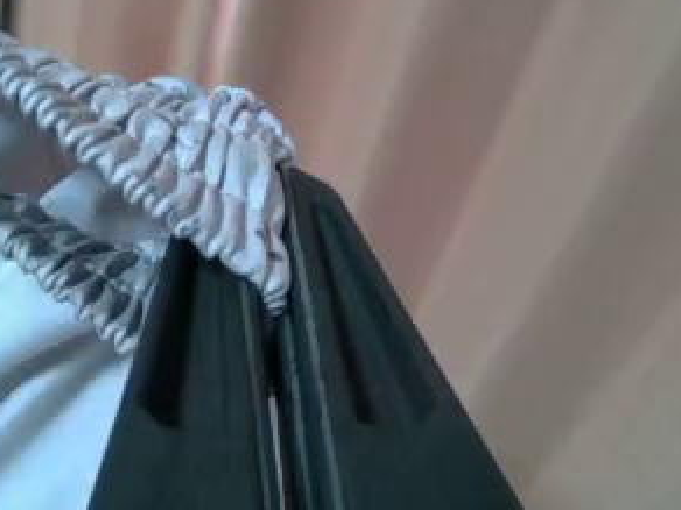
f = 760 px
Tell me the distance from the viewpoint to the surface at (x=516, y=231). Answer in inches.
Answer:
29.1 in
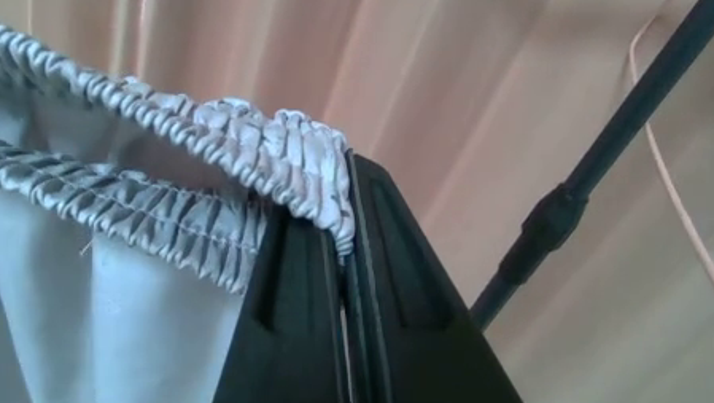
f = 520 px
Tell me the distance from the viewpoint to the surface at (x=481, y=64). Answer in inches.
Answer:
24.5 in
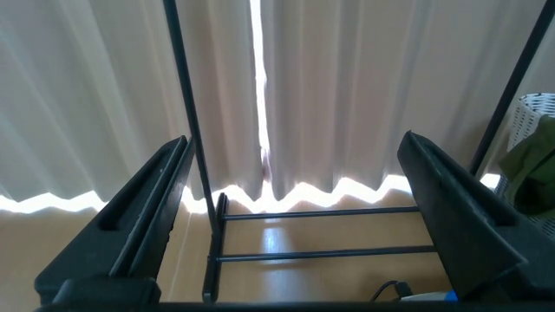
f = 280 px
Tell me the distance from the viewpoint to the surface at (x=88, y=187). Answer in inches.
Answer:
42.1 in
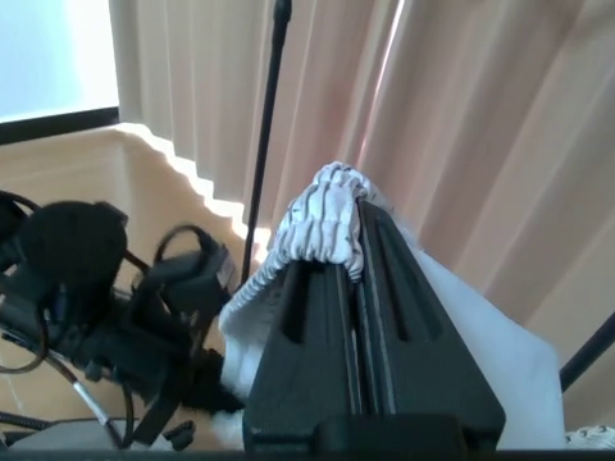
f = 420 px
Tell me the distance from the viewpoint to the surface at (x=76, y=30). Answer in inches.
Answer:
68.2 in
